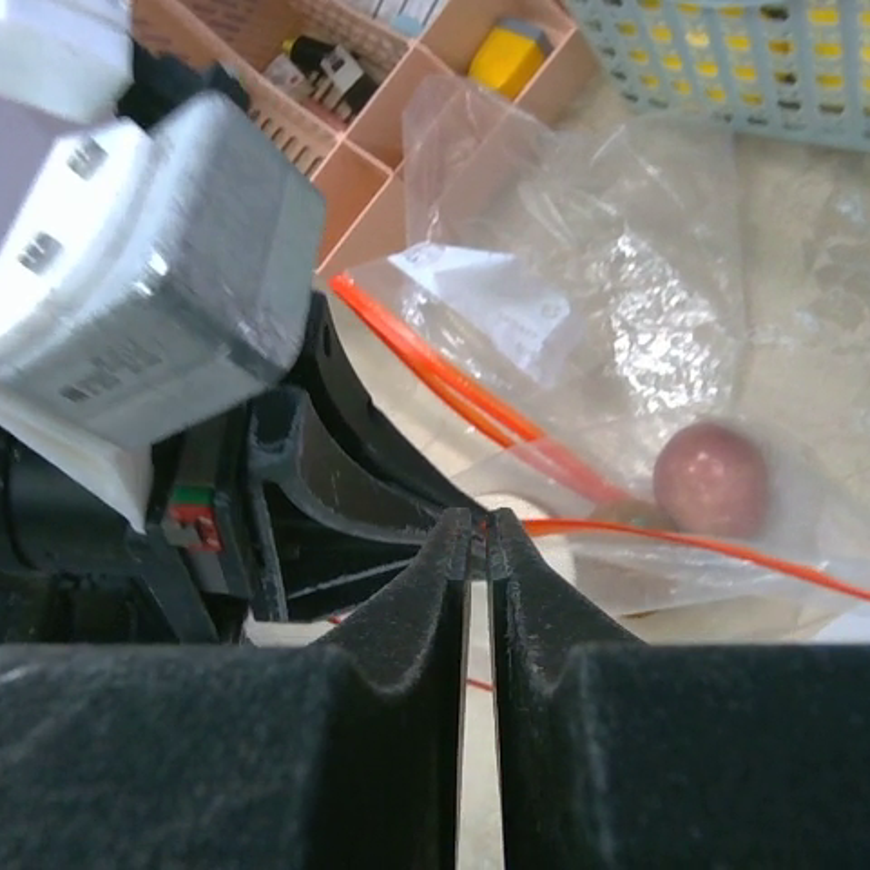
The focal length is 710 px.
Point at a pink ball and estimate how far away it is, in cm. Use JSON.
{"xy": [711, 475], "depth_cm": 37.2}
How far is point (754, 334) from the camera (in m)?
0.416
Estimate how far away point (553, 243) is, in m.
0.495
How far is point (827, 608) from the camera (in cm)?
36.3
